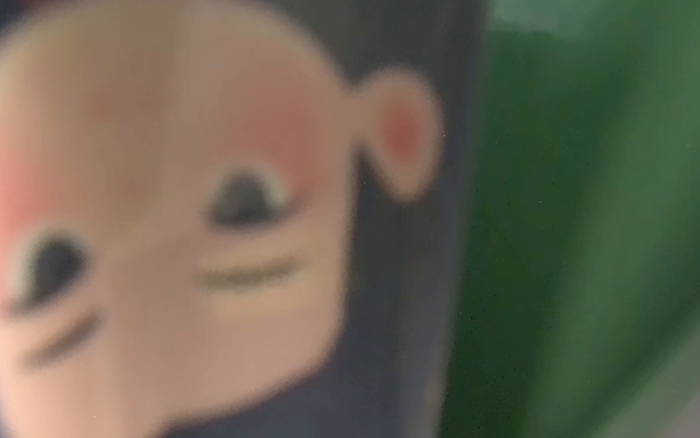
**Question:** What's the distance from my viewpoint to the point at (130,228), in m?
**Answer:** 0.045

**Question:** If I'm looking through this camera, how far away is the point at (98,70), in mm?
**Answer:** 43

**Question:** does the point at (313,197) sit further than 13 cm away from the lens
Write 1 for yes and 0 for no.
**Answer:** 0

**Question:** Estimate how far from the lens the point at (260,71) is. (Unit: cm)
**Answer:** 4.9

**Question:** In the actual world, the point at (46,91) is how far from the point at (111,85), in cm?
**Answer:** 0.5

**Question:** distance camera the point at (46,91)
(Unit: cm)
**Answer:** 4.2

